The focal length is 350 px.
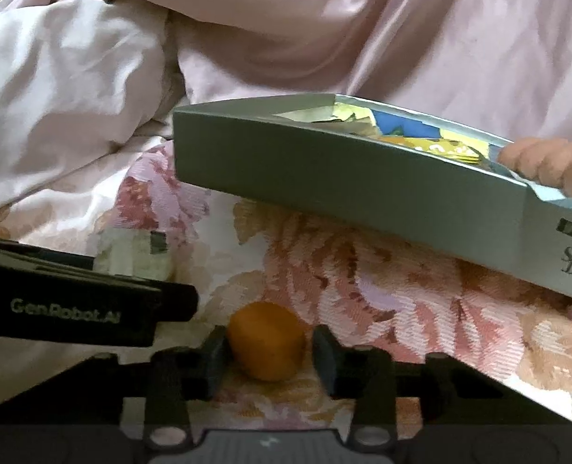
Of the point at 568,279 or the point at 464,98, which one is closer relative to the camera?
the point at 568,279

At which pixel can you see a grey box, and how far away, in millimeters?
(338, 170), 127 millimeters

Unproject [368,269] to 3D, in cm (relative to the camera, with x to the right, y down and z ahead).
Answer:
(4.1, 1.8, 16.9)

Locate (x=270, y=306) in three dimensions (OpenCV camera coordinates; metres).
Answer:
(-0.006, 0.029, 0.132)

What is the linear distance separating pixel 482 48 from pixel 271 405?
46.8 centimetres

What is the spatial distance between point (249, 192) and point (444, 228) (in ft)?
0.270

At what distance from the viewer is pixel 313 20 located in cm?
30.1

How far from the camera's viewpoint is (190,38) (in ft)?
0.996

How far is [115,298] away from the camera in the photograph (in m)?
0.090

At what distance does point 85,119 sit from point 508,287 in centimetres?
32.6

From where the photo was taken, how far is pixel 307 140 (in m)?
0.127

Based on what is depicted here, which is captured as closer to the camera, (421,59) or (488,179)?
(488,179)

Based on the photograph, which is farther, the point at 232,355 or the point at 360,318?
the point at 360,318

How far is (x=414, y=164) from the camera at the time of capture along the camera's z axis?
113 millimetres

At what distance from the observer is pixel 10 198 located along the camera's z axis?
20.3 cm

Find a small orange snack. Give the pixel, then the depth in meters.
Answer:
(267, 340), 0.120 meters

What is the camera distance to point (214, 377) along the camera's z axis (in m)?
0.097

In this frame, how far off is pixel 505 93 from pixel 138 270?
44.7cm

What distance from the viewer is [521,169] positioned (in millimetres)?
113

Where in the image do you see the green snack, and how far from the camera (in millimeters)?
[136,254], 179 millimeters
